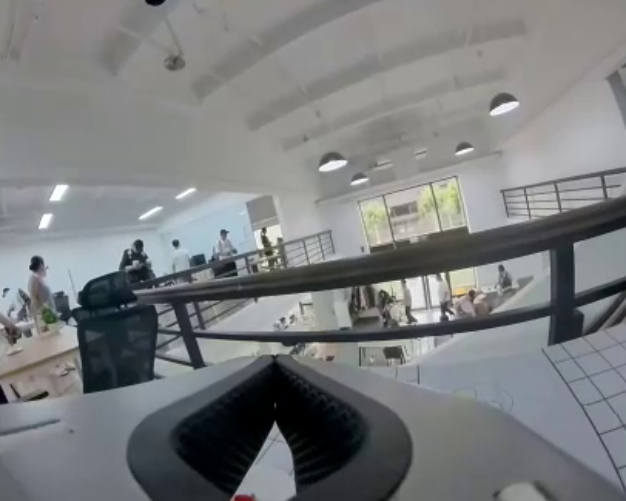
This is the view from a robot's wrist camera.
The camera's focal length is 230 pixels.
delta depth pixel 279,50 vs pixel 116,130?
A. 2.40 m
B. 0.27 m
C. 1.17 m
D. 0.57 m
D
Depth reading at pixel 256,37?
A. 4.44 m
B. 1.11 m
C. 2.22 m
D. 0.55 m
C
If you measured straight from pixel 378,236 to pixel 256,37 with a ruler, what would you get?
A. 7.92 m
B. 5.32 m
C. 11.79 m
B
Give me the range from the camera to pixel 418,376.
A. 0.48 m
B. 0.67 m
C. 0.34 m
A
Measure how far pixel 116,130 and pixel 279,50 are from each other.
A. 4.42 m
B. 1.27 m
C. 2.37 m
C
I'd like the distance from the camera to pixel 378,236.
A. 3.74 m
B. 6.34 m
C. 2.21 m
B
